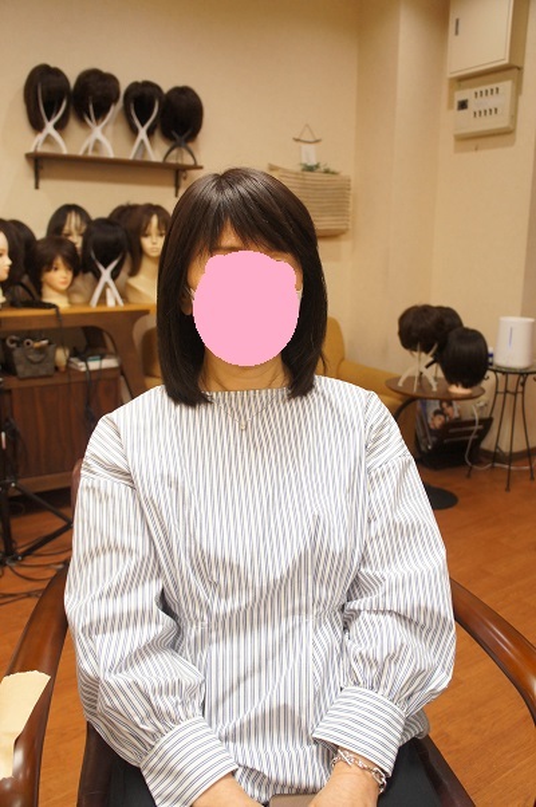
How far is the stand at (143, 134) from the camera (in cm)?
321.7
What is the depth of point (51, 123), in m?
2.864
